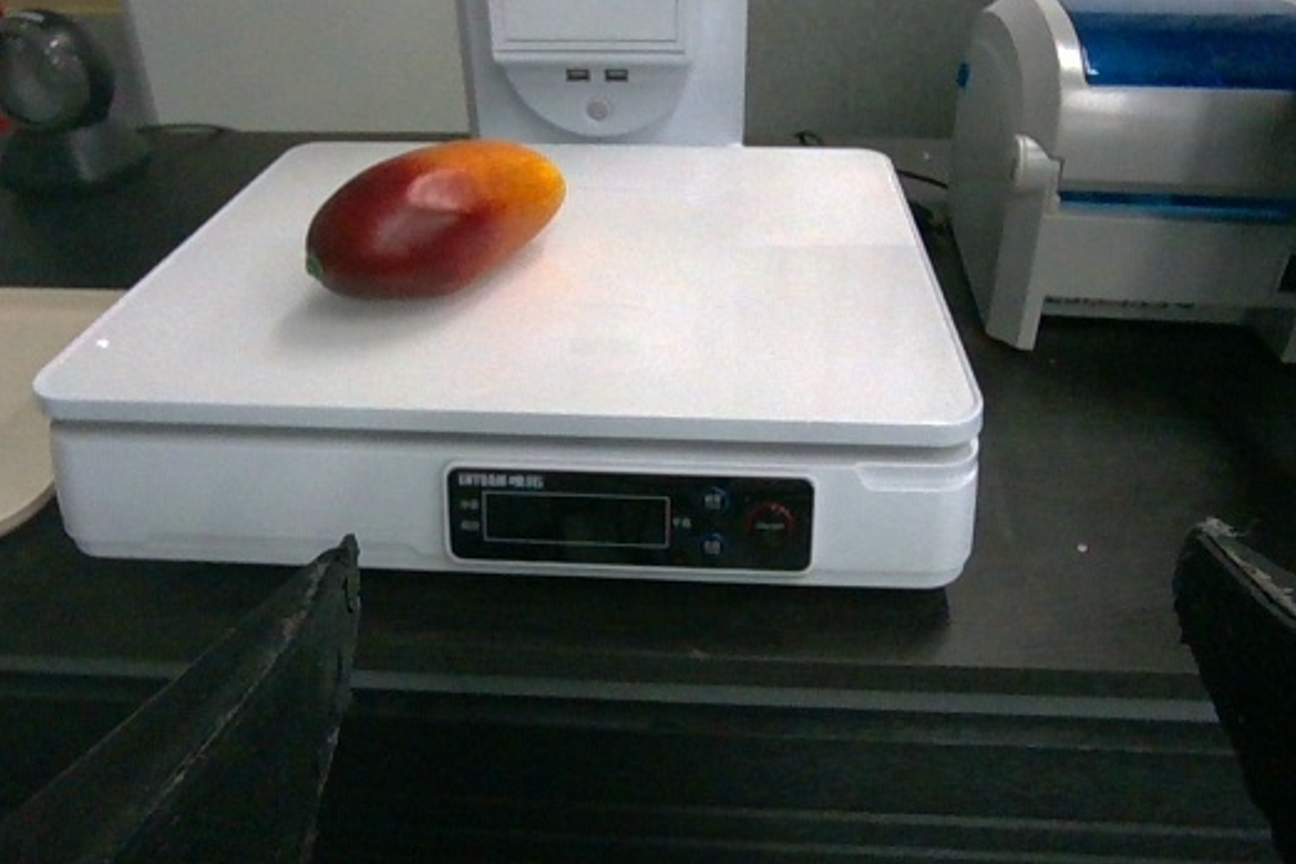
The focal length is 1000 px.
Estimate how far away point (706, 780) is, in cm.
40.5
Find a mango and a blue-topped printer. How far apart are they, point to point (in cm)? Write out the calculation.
Mango: at (433, 217), depth ≈ 39.8 cm
Blue-topped printer: at (1155, 165), depth ≈ 50.3 cm
Offset in the image plane ≈ 34.2 cm
Depth offset = 50.3 - 39.8 = 10.5 cm
Straight-line distance = √(offset in the image plane² + depth offset²) = √(34.2² + 10.5²) = 35.8 cm
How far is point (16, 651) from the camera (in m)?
0.39
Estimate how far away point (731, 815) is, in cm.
41.5
